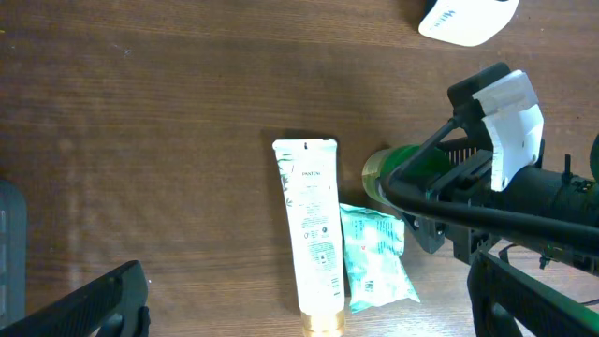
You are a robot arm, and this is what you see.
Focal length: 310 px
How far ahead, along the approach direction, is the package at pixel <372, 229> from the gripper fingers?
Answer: approx. 19.9 centimeters
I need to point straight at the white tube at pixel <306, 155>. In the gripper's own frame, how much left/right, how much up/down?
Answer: right by 0.7 centimeters, down by 6.5 centimeters
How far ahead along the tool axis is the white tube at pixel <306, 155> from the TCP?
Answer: approx. 24.1 centimeters
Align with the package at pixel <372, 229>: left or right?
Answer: right
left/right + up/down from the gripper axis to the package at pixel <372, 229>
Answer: right by 7.9 centimeters, down by 13.4 centimeters
